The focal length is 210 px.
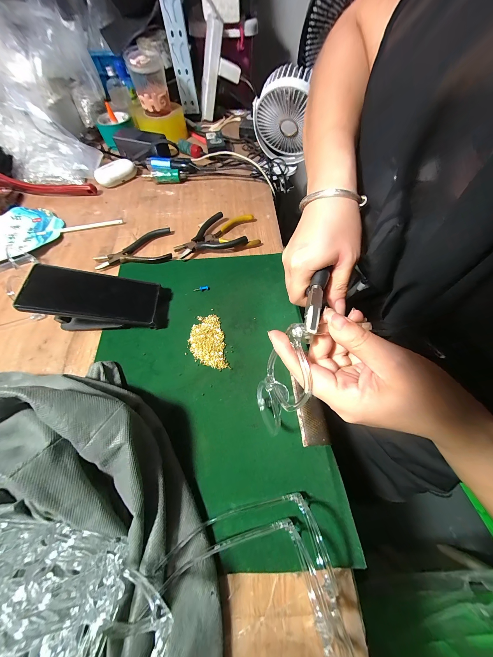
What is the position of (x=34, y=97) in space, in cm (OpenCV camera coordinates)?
(-49.7, -54.1, 48.6)

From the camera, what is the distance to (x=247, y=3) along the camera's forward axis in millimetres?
589

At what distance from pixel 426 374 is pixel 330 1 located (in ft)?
2.947

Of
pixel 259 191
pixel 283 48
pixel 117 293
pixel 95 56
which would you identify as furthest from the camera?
pixel 283 48

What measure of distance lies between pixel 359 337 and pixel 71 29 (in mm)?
885

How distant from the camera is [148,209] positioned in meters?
0.451

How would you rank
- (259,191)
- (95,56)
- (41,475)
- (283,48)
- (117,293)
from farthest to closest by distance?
(283,48)
(95,56)
(259,191)
(117,293)
(41,475)

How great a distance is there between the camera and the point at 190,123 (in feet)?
2.018

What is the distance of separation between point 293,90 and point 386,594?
3.446 feet

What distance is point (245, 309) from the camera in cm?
33.9

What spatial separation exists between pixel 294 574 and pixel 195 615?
0.095 metres

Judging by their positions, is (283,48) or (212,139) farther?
(283,48)

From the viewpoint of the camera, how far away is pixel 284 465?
0.810 ft

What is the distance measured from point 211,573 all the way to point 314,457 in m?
0.148

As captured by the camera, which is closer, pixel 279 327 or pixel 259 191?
pixel 279 327

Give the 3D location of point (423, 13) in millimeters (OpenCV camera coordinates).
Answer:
(130, -232, 153)

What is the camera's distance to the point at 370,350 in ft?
0.462

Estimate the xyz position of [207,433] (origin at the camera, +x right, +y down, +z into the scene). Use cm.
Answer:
(-4.9, 13.3, 26.1)

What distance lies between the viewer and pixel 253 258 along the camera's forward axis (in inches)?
15.12

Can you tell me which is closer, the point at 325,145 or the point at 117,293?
the point at 325,145

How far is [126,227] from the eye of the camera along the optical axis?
0.426 metres

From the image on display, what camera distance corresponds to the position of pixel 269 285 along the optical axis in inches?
13.99

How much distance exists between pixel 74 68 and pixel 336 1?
659 mm
